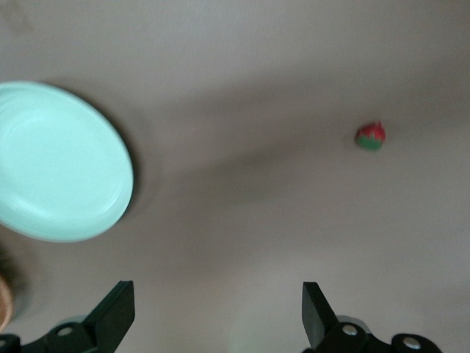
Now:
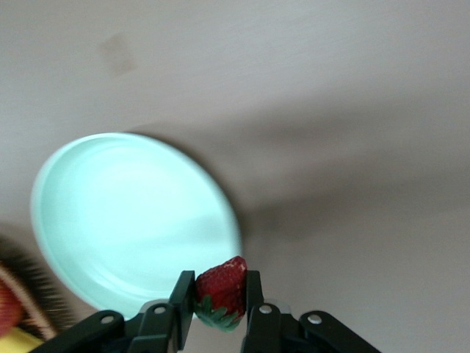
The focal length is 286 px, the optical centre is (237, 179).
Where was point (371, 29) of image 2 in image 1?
[209, 12]
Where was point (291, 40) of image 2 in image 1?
[155, 16]
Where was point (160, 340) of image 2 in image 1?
on the gripper
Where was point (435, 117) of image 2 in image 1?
[256, 74]
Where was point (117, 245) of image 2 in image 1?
[34, 179]
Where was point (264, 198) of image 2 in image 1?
[150, 134]
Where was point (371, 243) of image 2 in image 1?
[227, 164]
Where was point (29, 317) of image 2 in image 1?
out of view
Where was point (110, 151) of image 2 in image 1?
[19, 99]
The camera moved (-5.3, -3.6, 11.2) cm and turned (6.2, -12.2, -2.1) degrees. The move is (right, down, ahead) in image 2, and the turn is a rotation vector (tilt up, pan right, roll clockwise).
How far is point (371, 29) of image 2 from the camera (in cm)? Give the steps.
Same point in image 1: (209, 12)
Lens distortion: small
Corrected for the turn = (209, 12) rotated by (-6.2, 12.2, 2.1) degrees = (275, 51)
Shift in x = 275 - 371 = -96 px
Pixels from centre = 275 - 237 = 38 px
Depth = (focal length × move right - pixels from centre × move ahead) / shift = (286 × (-5.3) - 38 × 11.2) / (-96) = (-1515.8 - 425.6) / (-96) = -1941.4 / (-96) = 20.2 cm
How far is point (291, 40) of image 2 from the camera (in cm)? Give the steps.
Same point in image 1: (155, 16)
Lens distortion: small
Corrected for the turn = (155, 16) rotated by (-6.2, 12.2, 2.1) degrees = (225, 58)
Shift in x = 225 - 291 = -66 px
Pixels from centre = 225 - 237 = -12 px
Depth = (focal length × move right - pixels from centre × move ahead) / shift = (286 × (-5.3) - (-12) × 11.2) / (-66) = (-1515.8 - (-134.4)) / (-66) = -1381.4 / (-66) = 20.9 cm
